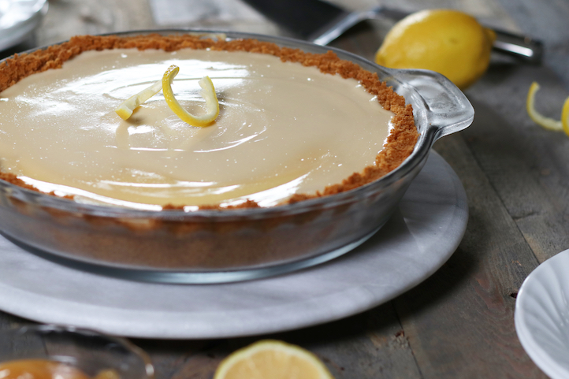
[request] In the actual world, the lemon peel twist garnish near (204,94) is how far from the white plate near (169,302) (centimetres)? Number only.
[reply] 13.7
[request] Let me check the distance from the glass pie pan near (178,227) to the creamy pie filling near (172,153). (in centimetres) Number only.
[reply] 7.5
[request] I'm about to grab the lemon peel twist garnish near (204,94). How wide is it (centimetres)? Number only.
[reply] 2.7
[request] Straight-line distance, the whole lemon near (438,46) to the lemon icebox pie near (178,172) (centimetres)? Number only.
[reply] 26.8
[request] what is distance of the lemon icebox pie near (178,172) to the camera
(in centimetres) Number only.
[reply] 51.2
